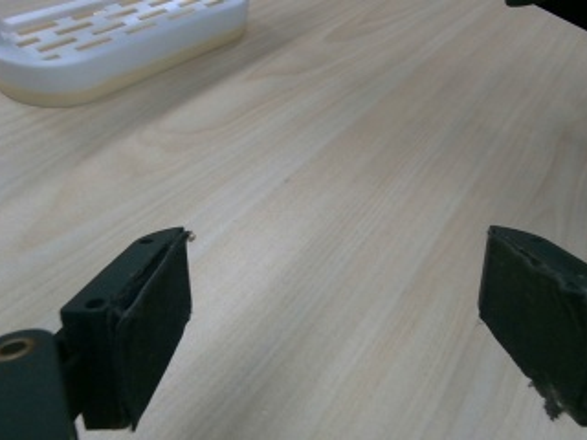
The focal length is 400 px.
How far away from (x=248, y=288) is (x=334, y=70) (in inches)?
7.05

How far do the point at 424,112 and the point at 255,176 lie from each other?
0.136m

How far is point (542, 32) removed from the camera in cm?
39.2

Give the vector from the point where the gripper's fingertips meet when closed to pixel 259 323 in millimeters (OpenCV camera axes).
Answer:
(-26, 34, 48)

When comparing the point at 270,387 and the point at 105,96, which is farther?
the point at 105,96

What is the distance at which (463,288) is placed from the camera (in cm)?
19.0

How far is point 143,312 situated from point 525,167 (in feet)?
0.861

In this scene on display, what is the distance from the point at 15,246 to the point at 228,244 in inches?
3.31

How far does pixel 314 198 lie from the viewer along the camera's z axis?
0.205 metres

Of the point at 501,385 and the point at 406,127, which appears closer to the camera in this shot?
the point at 501,385

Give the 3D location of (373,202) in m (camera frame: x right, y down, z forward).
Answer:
(0.043, -0.009, 0.211)

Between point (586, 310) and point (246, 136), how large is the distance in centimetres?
18.7

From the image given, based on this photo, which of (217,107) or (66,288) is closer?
(66,288)

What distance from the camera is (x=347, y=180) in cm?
21.7

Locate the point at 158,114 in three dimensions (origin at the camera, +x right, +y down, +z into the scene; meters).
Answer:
(-0.074, -0.058, 0.220)

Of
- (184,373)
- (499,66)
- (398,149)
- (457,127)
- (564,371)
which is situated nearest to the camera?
(564,371)

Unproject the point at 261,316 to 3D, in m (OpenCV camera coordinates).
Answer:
(-0.013, 0.039, 0.163)

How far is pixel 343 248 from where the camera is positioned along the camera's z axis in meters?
0.190

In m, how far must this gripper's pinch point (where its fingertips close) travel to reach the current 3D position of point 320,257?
0.072

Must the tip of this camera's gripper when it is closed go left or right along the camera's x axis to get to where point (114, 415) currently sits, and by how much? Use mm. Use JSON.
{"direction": "left", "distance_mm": 41}

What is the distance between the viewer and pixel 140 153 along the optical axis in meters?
0.201

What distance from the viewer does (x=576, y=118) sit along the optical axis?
1.002 ft

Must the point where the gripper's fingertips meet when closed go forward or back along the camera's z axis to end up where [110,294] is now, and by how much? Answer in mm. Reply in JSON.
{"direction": "back", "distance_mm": 50}

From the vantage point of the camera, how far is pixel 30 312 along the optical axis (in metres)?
0.148

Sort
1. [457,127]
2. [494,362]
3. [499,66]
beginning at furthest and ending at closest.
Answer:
[499,66] → [457,127] → [494,362]

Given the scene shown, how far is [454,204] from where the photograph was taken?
223mm

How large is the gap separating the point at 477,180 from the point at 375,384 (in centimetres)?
14.6
